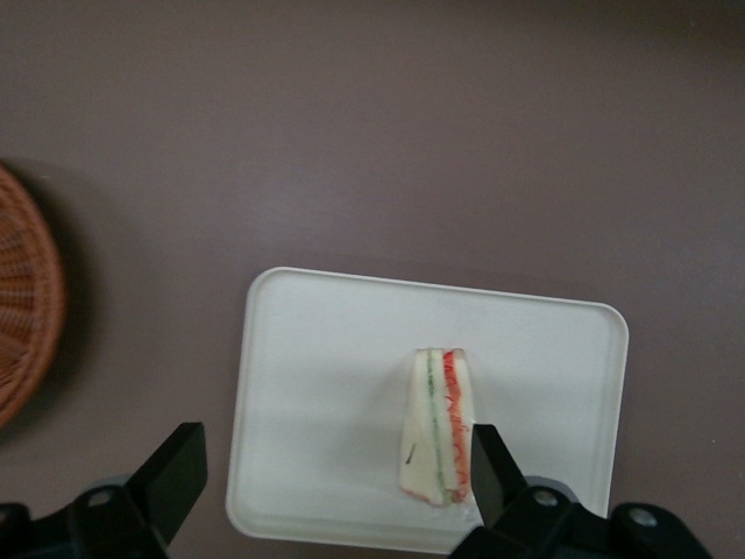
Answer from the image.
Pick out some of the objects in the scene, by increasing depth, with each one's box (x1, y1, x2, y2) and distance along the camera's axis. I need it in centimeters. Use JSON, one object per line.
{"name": "brown wicker basket", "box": [0, 165, 65, 427], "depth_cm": 41.6}
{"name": "white rectangular tray", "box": [227, 268, 627, 553], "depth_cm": 44.4}

